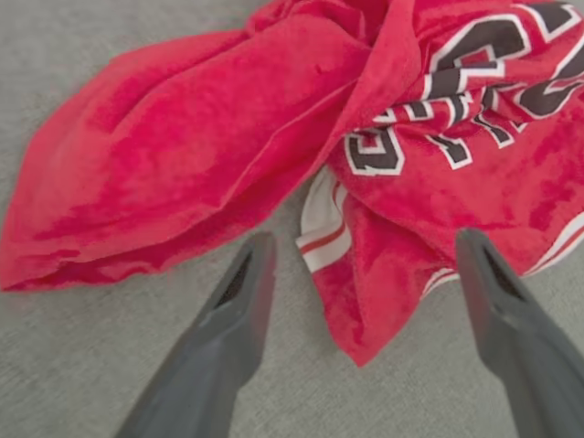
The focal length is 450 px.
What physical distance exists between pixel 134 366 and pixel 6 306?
5.0 centimetres

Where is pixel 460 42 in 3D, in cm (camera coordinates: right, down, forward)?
(6.4, -6.8, 15.9)

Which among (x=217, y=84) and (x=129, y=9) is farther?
(x=129, y=9)

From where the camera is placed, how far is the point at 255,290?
3.66 inches

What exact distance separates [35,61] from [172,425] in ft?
0.605

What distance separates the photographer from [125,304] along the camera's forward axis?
19.1cm

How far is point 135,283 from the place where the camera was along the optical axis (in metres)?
0.193

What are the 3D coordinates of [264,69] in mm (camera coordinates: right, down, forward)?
(-10, -53, 159)

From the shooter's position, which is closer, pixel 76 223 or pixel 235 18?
pixel 76 223

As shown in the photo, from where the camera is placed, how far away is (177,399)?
7.3cm

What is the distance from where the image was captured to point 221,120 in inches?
6.33

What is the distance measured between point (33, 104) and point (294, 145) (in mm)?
112

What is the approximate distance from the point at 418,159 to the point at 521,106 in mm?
56

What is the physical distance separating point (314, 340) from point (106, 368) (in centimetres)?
8.2

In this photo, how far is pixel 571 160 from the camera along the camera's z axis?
0.200 m

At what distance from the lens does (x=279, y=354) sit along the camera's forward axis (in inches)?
8.05

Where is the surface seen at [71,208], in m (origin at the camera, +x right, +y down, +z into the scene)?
(-0.070, -0.004, 0.159)

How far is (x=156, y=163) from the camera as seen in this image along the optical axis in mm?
159

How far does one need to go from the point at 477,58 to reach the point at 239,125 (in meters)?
0.095

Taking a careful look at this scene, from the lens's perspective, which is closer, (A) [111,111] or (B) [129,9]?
(A) [111,111]

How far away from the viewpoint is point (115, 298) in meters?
0.191
